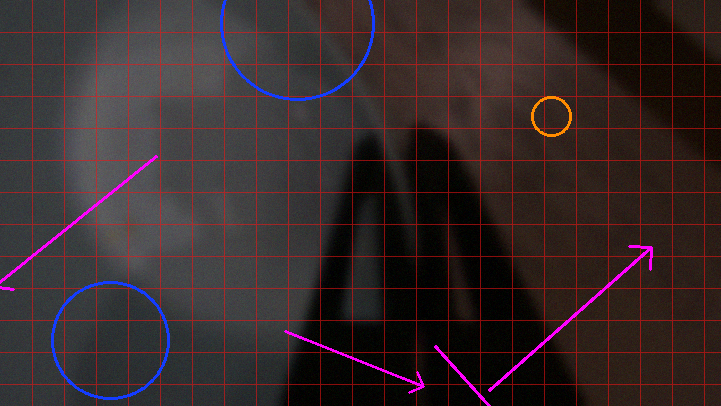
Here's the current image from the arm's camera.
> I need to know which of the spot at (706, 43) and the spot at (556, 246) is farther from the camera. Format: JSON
{"estimate": "spot at (556, 246)"}
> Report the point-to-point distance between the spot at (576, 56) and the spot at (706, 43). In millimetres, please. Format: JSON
{"estimate_mm": 147}
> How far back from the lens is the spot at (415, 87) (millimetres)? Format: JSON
{"estimate_mm": 640}
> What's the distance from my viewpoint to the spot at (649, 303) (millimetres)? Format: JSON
{"estimate_mm": 658}
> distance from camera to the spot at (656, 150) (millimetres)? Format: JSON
{"estimate_mm": 628}
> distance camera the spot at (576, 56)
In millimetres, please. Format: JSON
{"estimate_mm": 619}
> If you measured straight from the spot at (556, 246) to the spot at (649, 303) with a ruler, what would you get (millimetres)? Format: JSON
{"estimate_mm": 127}
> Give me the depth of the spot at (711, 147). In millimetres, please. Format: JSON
{"estimate_mm": 622}
